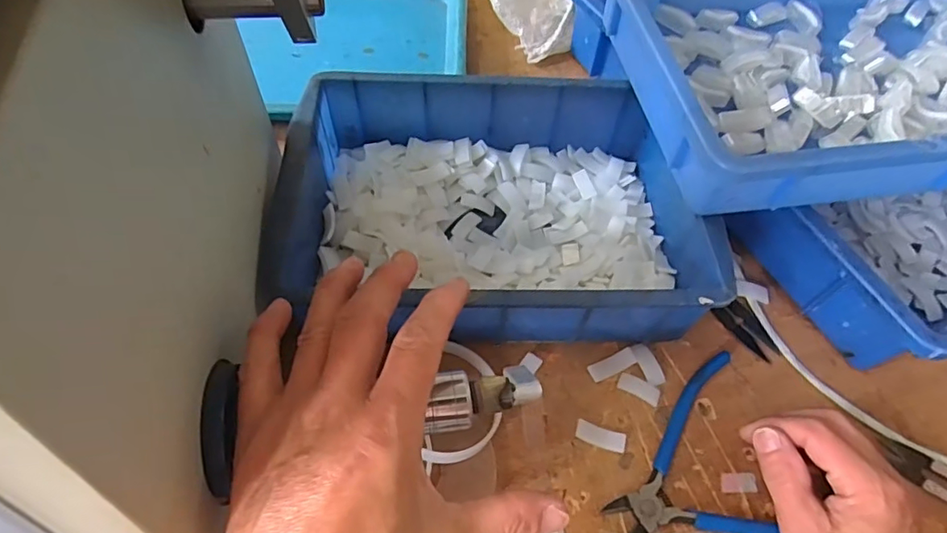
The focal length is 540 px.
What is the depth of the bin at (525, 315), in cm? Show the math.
Opposite edges: (263, 217), (727, 232)
Physical size ≈ 34.8 cm
Size in the image = √((727 − 263)² + (232 − 217)²) = 464 px
Depth = focal length × physical size ÷ size in the image = 540 × 34.8 ÷ 464 = 40.5 cm
